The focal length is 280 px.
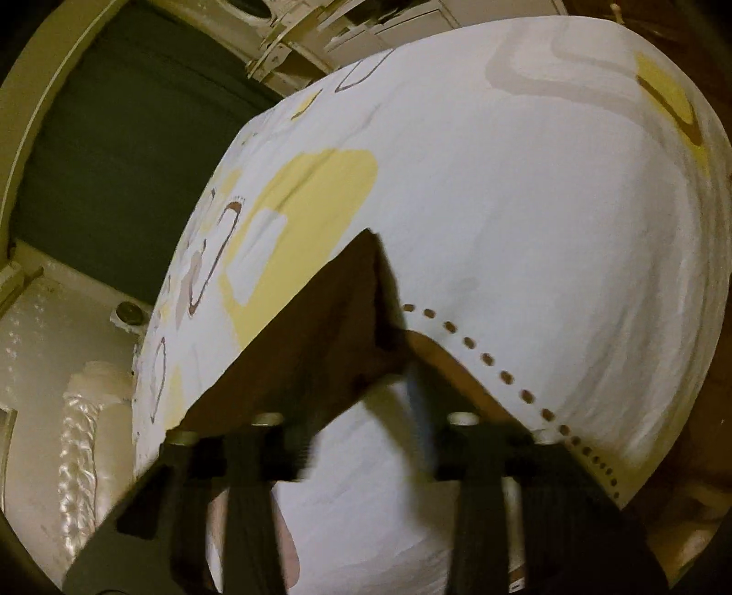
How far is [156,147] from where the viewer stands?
1767mm

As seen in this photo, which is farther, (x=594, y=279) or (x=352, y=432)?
(x=352, y=432)

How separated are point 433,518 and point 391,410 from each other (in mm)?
59

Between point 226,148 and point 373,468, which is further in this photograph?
point 226,148

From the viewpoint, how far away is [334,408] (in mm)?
149

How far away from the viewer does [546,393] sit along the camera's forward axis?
0.09 metres

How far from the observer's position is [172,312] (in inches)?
25.21

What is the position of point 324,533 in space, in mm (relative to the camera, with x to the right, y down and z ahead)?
(-26, 144, 125)

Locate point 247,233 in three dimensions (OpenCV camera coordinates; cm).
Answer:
(-16.1, -8.5, 35.0)

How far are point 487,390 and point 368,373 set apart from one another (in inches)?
2.40

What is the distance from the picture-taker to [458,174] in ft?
0.51

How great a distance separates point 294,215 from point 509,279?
220mm

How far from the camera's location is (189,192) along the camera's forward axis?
218.3 centimetres

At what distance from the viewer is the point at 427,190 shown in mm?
167

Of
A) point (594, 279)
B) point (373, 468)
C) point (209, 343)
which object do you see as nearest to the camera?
point (594, 279)

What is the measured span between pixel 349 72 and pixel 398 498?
56.6 centimetres

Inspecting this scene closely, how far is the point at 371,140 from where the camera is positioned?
233 millimetres
